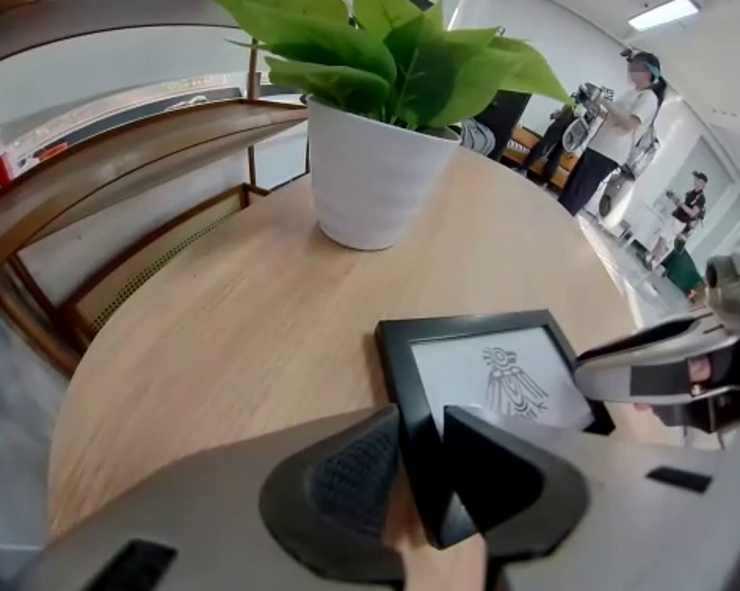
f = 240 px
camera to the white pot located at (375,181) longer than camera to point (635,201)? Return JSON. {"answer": false}
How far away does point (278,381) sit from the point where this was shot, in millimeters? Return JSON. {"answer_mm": 115}
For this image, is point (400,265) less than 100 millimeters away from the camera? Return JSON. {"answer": false}
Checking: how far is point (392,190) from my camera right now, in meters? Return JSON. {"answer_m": 0.147}
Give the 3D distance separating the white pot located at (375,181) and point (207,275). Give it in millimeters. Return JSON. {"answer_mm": 126}
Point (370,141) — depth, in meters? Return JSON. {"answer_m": 0.121}
